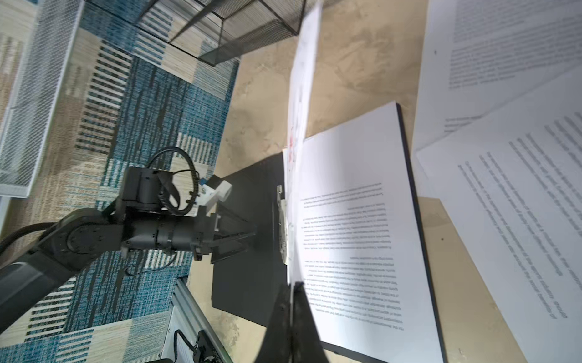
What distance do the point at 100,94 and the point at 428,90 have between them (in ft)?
2.22

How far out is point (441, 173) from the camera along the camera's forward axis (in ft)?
0.80

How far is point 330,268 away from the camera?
0.32m

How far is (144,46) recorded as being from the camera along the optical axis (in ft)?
1.77

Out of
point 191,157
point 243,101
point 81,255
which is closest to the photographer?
point 81,255

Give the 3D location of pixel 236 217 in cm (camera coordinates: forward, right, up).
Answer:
(36.7, -9.4, -5.8)

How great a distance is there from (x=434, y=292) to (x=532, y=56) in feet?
0.80

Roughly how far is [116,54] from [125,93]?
3.33 inches

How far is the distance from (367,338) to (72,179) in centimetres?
67.4

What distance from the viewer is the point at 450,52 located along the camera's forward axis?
0.838 feet

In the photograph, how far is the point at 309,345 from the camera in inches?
2.47

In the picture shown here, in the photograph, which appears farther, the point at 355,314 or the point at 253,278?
the point at 253,278

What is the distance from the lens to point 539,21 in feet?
0.68

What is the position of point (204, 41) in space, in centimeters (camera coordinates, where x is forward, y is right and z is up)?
(61.0, -25.4, 38.6)

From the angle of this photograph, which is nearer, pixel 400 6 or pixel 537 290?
pixel 537 290

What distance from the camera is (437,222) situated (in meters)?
0.24

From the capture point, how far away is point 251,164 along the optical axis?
0.51m

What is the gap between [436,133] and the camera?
252 mm

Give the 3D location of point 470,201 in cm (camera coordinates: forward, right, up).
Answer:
(22.2, 18.9, -2.0)

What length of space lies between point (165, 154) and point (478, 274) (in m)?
0.70

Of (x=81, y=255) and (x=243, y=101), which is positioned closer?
(x=81, y=255)

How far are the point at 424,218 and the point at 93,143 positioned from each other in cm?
69.4

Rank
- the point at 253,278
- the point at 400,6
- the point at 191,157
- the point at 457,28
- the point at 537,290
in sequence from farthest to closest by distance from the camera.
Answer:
the point at 191,157
the point at 253,278
the point at 400,6
the point at 457,28
the point at 537,290
